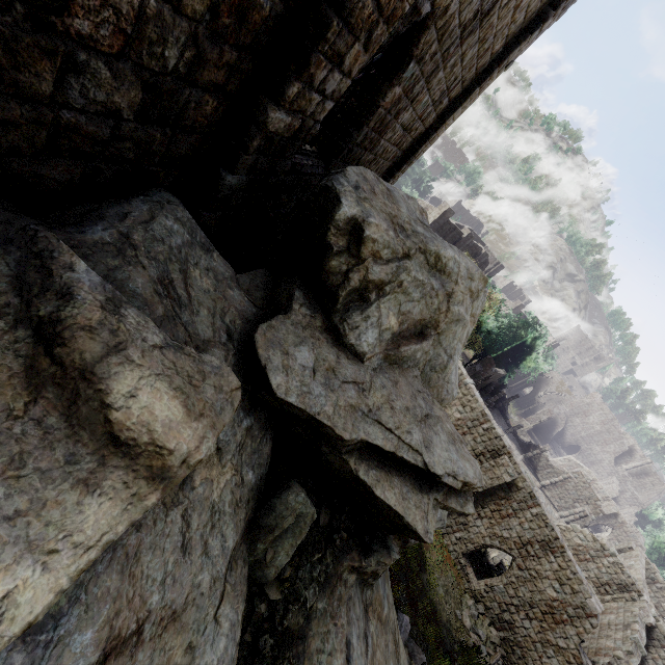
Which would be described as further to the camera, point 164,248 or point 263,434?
point 263,434

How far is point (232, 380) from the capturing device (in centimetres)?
263

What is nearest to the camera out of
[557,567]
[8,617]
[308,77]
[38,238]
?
[8,617]

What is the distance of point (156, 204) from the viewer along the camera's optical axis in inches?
142

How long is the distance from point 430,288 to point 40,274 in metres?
5.92

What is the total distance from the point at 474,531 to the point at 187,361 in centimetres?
2383

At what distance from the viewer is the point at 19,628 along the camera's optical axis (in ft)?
4.62

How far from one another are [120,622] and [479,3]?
32.9 ft

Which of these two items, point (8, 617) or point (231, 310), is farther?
point (231, 310)

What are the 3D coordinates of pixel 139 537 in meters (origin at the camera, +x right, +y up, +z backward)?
(-1.37, -1.45, -2.36)

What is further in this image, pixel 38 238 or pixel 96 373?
pixel 38 238

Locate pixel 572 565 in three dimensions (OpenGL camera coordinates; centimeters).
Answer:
(1240, -1208, -1722)

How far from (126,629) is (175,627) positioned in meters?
0.48

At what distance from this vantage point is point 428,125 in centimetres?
1098

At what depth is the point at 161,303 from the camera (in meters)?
3.08

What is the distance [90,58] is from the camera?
2.32m

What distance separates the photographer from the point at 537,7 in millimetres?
8922

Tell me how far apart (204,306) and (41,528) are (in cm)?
241

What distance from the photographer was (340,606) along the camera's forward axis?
468cm

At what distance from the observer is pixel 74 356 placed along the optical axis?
75.2 inches

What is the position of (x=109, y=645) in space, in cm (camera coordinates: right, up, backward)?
(-136, -191, -203)

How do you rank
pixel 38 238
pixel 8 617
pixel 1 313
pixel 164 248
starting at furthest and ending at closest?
pixel 164 248 → pixel 38 238 → pixel 1 313 → pixel 8 617

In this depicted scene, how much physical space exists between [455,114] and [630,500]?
7899 cm
